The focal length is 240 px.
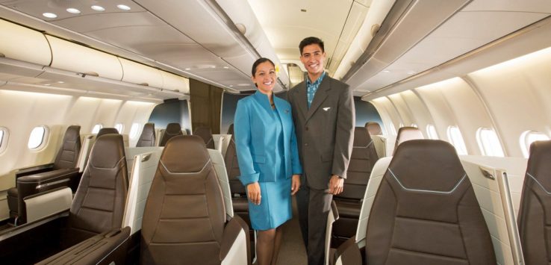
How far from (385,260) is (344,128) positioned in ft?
3.12

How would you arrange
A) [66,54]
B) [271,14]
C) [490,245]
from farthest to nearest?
[271,14] > [66,54] > [490,245]

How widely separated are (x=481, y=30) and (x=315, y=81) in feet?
4.91

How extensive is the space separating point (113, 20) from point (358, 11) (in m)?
3.60

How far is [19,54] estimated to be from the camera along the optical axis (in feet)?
9.41

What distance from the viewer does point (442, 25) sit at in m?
2.00

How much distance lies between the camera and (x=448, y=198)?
130cm

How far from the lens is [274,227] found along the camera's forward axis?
2.01m

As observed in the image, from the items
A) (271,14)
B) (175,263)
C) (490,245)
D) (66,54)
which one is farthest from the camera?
(271,14)

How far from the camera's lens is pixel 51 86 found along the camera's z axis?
15.8 feet

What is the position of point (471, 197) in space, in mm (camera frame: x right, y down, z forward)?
(1026, 340, 1256)

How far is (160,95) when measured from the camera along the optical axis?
787 centimetres

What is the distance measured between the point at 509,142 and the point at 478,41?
2.31 meters

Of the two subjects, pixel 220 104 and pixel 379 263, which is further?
pixel 220 104

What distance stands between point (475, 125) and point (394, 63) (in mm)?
2410

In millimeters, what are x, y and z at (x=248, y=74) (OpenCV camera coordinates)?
(-610, -1303, 5367)

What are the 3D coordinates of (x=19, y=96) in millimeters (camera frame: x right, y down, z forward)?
(-5332, -747, 5000)

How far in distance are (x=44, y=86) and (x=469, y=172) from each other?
6.66 m

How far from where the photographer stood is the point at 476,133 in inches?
183

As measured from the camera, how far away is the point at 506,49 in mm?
2461

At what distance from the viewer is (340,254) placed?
1.42 metres

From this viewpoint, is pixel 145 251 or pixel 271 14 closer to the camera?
pixel 145 251

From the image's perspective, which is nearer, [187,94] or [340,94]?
[340,94]
